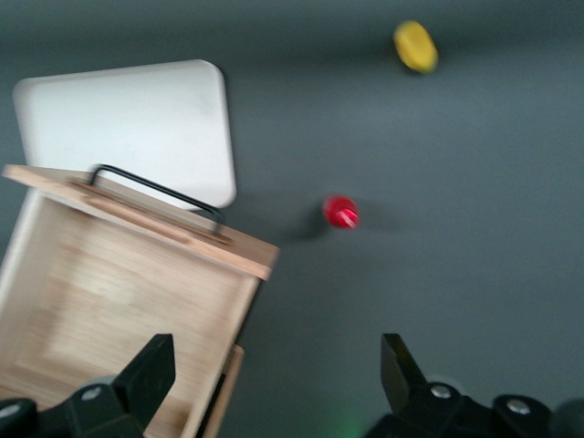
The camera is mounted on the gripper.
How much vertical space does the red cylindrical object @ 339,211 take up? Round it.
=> It's 16 centimeters tall.
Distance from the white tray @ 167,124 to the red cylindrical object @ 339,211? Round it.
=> It comes to 37 centimeters.
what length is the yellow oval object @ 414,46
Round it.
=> Probably 10 centimeters.
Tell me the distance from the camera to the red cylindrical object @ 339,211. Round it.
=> 53 centimeters.
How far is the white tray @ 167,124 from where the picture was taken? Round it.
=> The depth is 66 centimeters.
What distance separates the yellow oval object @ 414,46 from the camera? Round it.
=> Somewhere near 60 centimeters.
